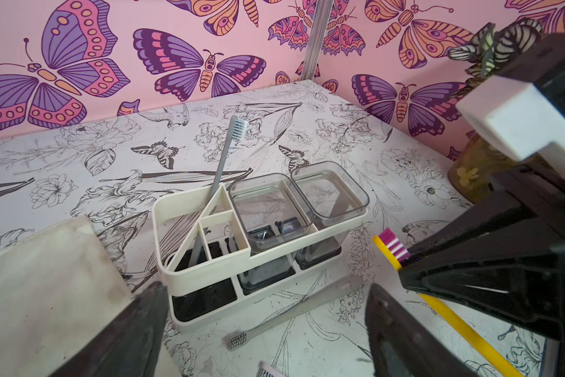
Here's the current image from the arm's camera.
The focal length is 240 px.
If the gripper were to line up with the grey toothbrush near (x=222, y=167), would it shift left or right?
left
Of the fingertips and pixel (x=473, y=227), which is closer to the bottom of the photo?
the fingertips
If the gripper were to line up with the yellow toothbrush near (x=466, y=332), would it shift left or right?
right
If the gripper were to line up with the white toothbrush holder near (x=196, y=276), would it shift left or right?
left
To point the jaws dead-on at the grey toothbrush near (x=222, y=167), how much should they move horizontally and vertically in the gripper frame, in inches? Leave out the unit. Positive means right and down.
-1.7, 0.8
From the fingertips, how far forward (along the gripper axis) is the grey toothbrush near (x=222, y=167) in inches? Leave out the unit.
5.7
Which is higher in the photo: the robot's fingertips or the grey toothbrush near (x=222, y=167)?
the grey toothbrush near (x=222, y=167)
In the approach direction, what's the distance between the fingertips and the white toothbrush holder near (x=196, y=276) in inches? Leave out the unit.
2.6
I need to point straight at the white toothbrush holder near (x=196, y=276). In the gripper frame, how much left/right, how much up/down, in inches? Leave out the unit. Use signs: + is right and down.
-2.2, 2.8
